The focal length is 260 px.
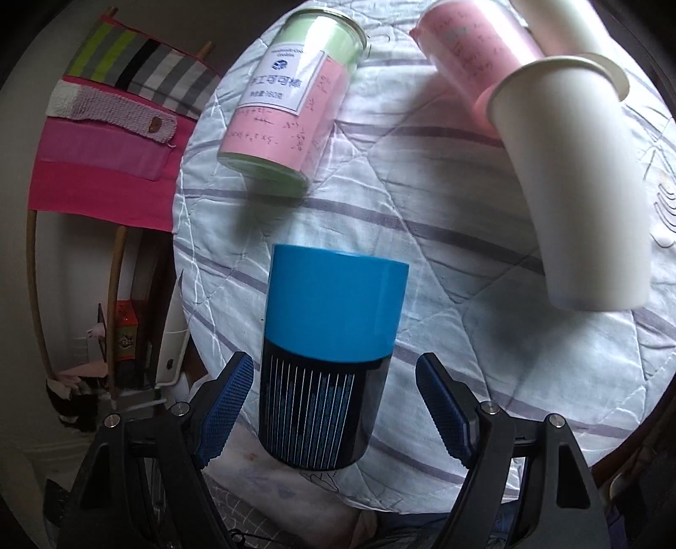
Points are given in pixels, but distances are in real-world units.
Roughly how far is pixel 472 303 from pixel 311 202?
0.119 metres

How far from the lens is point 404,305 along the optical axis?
0.449ft

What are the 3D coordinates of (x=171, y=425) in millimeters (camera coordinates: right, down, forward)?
(-51, 43, 63)

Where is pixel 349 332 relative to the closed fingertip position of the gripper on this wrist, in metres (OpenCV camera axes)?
(0.005, -0.020, -0.033)

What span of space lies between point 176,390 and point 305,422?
2.067 meters

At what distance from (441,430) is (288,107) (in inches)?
6.74

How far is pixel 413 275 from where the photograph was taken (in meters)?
0.134

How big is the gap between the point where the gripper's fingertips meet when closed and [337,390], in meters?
0.031

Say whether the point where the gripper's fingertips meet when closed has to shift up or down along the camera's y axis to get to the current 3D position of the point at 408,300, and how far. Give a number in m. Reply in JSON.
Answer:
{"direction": "up", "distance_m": 0.030}

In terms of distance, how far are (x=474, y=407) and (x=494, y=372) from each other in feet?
0.162

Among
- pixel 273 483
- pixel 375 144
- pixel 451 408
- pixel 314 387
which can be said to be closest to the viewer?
pixel 451 408

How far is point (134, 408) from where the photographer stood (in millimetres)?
1497

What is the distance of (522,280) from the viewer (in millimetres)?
102

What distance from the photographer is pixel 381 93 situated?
0.139 metres

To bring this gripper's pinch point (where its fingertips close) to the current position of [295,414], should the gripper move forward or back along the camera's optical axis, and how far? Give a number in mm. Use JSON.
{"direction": "back", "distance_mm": 27}

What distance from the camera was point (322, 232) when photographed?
0.164 metres

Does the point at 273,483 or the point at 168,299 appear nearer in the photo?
the point at 273,483

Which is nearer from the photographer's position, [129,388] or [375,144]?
[375,144]

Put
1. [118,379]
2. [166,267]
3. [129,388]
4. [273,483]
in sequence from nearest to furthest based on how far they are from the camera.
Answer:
[273,483] < [166,267] < [118,379] < [129,388]

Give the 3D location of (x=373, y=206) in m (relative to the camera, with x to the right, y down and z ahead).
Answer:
(0.023, -0.048, 0.146)

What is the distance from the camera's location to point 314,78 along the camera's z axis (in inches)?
4.51

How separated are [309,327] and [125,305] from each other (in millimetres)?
1629

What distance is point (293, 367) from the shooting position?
0.099 metres

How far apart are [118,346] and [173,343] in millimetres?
364

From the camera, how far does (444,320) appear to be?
125 mm

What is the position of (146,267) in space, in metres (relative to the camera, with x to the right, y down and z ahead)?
(-0.972, -0.111, 1.098)

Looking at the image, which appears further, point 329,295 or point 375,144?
point 375,144
